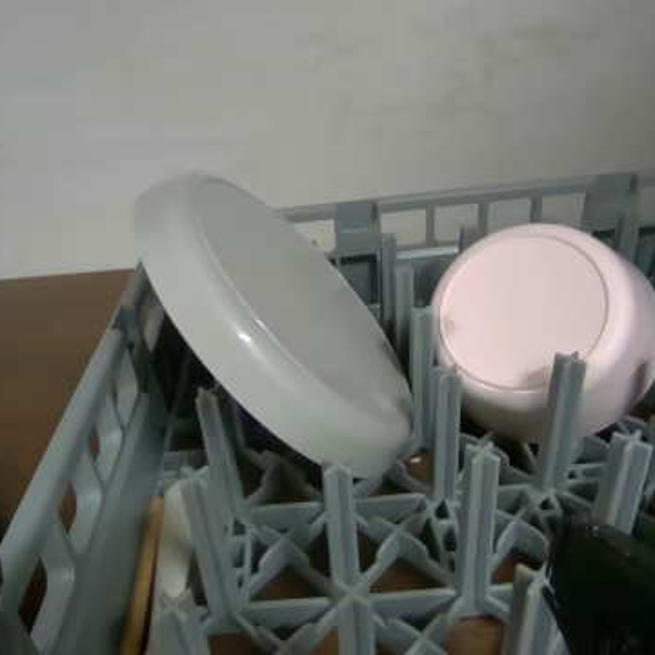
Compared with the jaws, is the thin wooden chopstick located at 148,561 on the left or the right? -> left
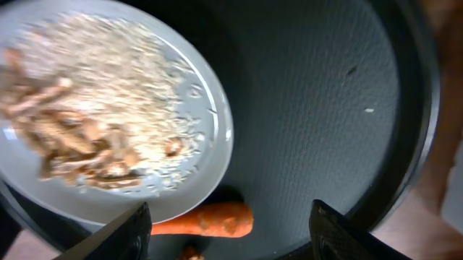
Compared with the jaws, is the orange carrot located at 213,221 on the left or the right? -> left
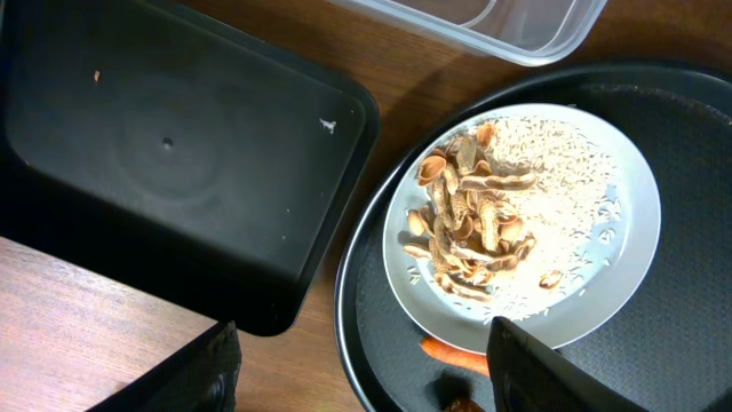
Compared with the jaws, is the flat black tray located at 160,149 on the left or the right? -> left
